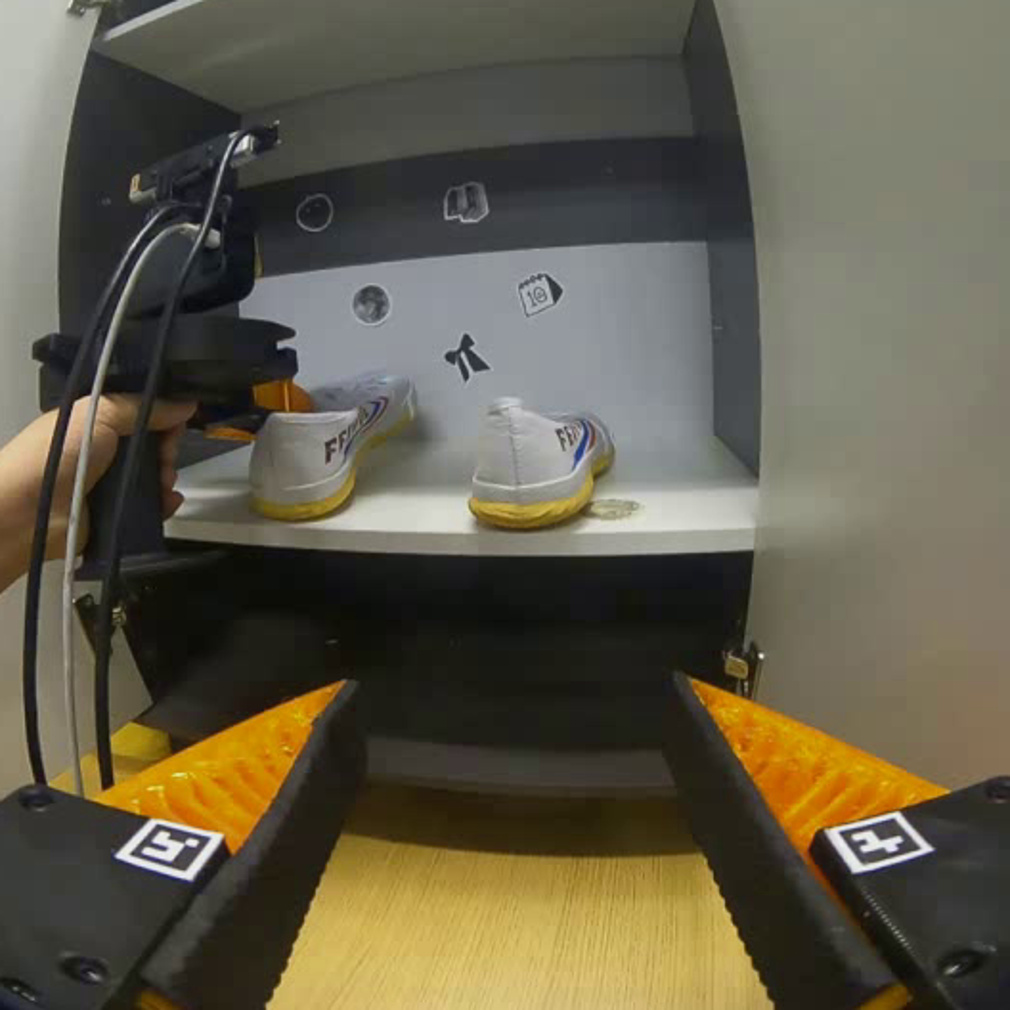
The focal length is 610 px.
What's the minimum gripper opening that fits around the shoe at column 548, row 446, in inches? 3 in
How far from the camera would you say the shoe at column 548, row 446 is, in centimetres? 33 cm
